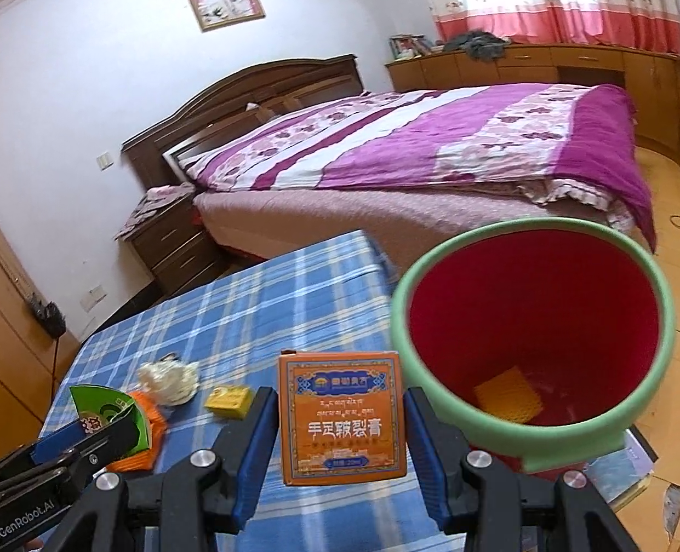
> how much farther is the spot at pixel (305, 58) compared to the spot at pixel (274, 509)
approx. 2.15 m
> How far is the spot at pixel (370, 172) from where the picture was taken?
approx. 0.91 m
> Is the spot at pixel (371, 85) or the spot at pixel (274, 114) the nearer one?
the spot at pixel (274, 114)
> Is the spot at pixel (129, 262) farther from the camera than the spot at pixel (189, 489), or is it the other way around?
the spot at pixel (129, 262)
